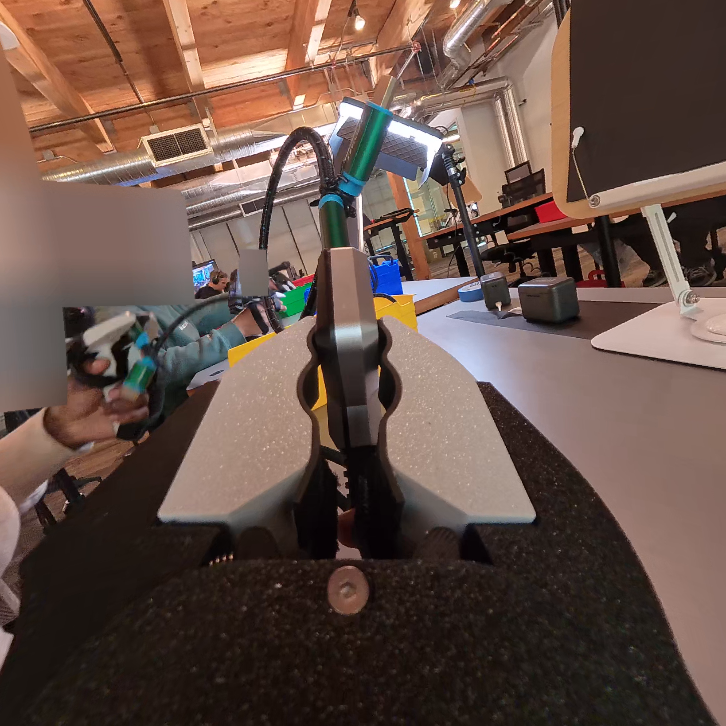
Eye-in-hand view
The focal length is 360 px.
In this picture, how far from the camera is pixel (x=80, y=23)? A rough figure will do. It's 110 inches away.
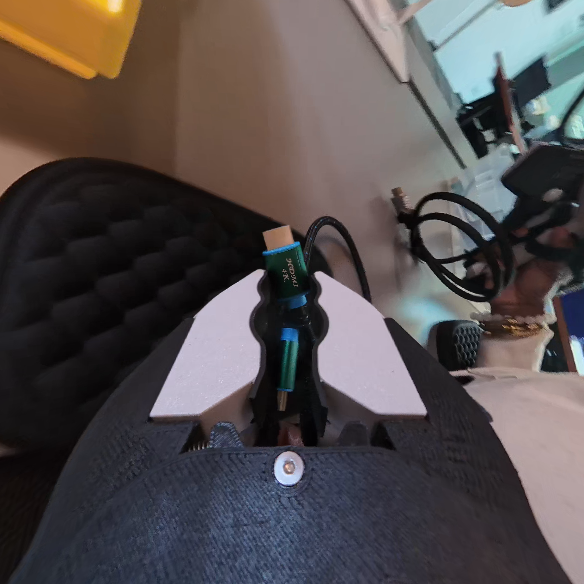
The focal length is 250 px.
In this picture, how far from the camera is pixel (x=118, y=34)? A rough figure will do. It's 4 inches away.
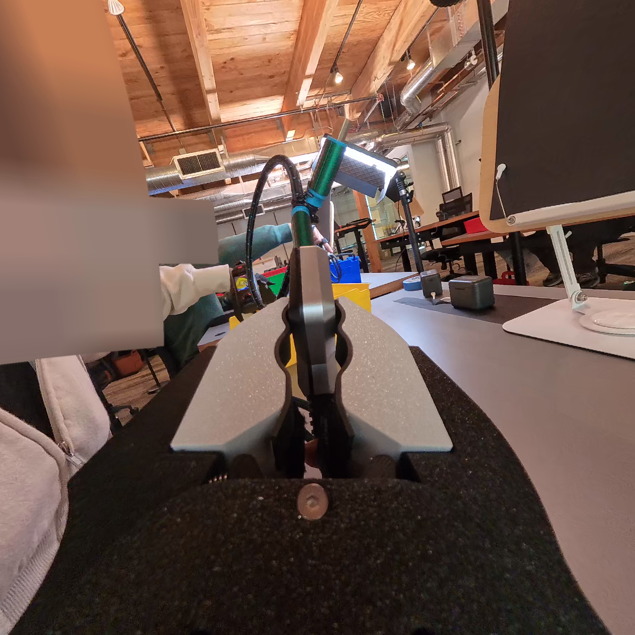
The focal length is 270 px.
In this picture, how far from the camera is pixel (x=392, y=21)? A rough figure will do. It's 132 inches away.
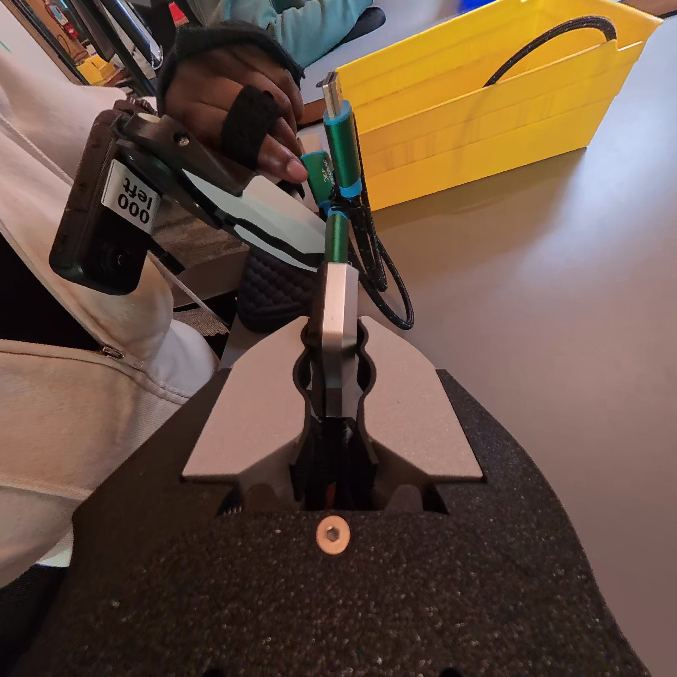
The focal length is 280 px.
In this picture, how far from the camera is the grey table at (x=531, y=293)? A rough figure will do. It's 10 inches away.
